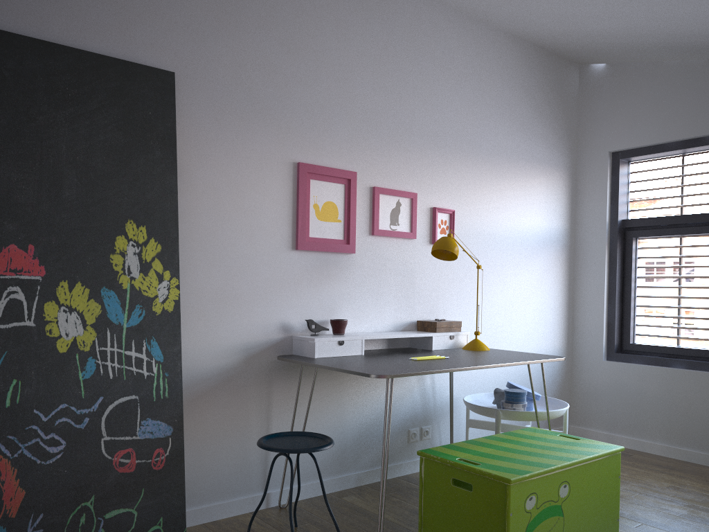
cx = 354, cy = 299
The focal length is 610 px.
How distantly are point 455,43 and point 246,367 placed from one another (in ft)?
7.82

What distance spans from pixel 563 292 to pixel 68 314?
3.50 m

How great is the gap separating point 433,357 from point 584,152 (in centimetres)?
253

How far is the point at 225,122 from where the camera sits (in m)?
2.84

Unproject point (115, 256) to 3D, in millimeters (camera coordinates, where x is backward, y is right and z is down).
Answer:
(-2438, -951, -171)

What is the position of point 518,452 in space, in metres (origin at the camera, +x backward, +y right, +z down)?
(-2.56, 0.68, 0.64)

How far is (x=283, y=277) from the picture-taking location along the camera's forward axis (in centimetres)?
306

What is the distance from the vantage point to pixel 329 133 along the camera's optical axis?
3.22 metres

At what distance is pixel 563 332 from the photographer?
462 cm

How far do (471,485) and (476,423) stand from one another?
932 mm

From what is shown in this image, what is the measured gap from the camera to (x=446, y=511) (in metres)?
2.45

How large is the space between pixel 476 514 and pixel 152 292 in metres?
1.56

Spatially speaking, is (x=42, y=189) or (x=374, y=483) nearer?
(x=42, y=189)

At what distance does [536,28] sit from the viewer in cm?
390

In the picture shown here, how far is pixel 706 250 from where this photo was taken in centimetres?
411

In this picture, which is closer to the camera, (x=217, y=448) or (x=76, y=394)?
(x=76, y=394)

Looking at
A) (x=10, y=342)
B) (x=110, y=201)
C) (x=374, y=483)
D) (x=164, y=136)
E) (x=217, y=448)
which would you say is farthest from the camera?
(x=374, y=483)

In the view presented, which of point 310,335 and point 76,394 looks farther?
point 310,335

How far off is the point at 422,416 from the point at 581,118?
2628 mm

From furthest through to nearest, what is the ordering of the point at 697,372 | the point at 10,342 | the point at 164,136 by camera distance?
the point at 697,372
the point at 164,136
the point at 10,342

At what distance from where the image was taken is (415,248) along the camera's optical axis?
363 cm

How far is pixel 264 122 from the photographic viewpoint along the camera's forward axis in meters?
2.97

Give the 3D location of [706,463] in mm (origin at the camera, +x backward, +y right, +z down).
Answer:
(-3933, 2259, 1052)
